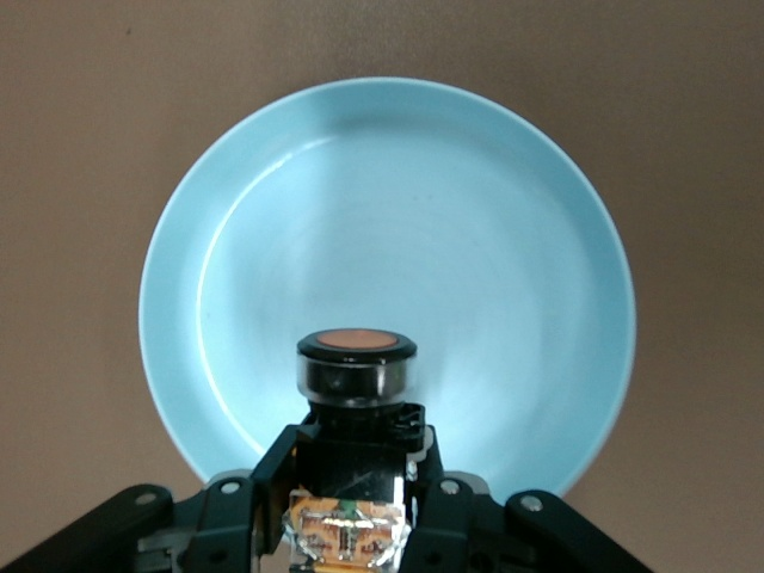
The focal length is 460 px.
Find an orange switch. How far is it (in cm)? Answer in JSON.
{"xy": [356, 370], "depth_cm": 12.3}
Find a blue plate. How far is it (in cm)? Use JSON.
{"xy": [490, 227], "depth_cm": 17.9}
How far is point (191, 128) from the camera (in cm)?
18.6
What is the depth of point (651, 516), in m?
0.20
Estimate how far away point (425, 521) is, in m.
0.10
